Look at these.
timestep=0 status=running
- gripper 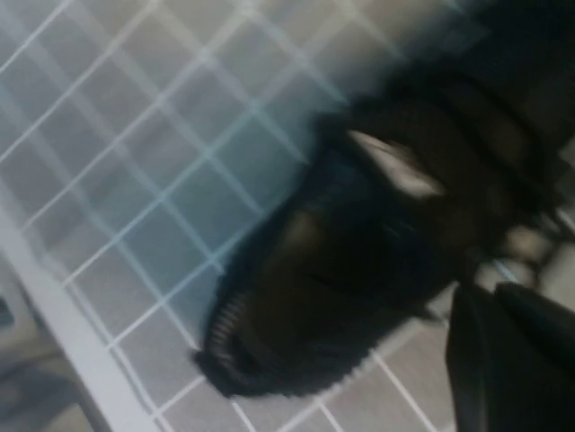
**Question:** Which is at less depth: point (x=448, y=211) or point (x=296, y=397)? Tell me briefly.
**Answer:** Depth-wise, of point (x=448, y=211) and point (x=296, y=397), the nearer is point (x=448, y=211).

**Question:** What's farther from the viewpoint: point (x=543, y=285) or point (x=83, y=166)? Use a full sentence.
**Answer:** Seen from the camera, of point (x=543, y=285) and point (x=83, y=166) the further one is point (x=83, y=166).

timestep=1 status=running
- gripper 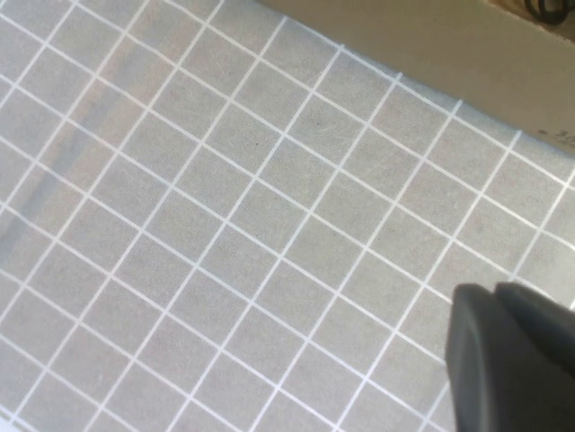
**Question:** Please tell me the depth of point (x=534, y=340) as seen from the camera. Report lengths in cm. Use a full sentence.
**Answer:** In this image, the depth of point (x=534, y=340) is roughly 9 cm.

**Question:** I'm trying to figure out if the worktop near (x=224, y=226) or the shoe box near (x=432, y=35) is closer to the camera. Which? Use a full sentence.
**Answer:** From the camera's viewpoint, the closer of the worktop near (x=224, y=226) and the shoe box near (x=432, y=35) is the shoe box.

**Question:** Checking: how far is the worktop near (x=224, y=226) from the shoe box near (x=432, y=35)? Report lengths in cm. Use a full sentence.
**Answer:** The distance of the worktop near (x=224, y=226) from the shoe box near (x=432, y=35) is about 19 cm.

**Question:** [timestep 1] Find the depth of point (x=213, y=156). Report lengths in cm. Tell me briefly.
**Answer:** Measured from the camera, point (x=213, y=156) is 40 cm away.

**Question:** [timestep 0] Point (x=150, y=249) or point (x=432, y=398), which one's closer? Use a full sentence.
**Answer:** Point (x=432, y=398) and point (x=150, y=249) differ in depth, and the closer of them is point (x=432, y=398).

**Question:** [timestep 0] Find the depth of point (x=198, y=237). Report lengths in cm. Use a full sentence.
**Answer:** Relative to the camera, point (x=198, y=237) sits at a depth of 32 cm.

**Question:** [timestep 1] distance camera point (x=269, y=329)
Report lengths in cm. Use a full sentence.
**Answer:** Relative to the camera, point (x=269, y=329) sits at a depth of 39 cm.

